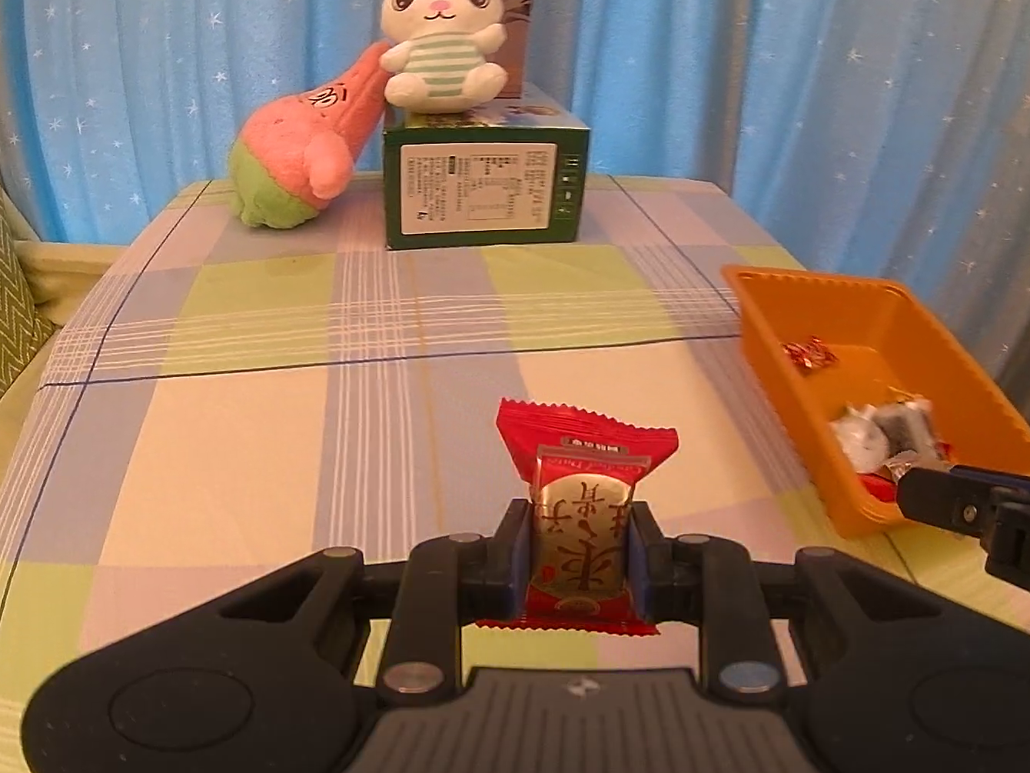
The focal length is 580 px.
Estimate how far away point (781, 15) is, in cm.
72.5
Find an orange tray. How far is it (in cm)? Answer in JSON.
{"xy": [889, 343], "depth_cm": 51.9}
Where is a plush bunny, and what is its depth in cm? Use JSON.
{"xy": [441, 17], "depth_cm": 46.8}
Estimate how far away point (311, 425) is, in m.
0.365
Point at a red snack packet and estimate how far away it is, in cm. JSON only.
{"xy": [582, 464], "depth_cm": 14.1}
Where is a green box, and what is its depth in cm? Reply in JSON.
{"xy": [496, 173], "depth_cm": 54.3}
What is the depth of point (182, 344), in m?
0.401
